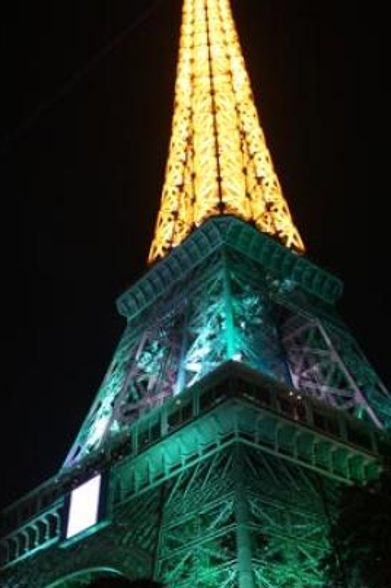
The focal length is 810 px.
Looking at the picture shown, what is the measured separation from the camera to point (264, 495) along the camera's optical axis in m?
29.2

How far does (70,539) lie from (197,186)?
2708 centimetres

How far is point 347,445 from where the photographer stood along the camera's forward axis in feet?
114

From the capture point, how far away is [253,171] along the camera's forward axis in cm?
5594

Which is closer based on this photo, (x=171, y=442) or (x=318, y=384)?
(x=171, y=442)

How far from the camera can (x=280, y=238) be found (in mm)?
50811

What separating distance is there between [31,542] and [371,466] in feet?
61.5

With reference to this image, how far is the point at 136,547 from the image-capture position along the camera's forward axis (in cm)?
3200

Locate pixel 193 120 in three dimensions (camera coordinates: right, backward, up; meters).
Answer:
(-0.17, -59.79, 12.58)

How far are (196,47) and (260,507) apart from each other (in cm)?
4389

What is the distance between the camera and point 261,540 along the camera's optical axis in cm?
2890

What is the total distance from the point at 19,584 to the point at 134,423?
10.7m

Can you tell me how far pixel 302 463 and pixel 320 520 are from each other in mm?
2981

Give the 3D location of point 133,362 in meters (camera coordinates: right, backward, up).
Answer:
(-3.54, -45.88, -3.91)

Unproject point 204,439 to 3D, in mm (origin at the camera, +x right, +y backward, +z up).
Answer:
(393, -32813, -5975)

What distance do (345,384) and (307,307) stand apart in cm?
587

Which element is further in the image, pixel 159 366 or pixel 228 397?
pixel 159 366

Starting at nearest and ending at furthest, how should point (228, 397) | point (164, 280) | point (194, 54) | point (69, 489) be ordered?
point (228, 397)
point (69, 489)
point (164, 280)
point (194, 54)

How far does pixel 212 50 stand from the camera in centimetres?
6261

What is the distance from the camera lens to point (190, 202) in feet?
182

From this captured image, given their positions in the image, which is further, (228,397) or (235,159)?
(235,159)

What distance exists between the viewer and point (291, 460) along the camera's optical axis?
32543mm

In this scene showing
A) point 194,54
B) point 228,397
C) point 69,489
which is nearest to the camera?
point 228,397
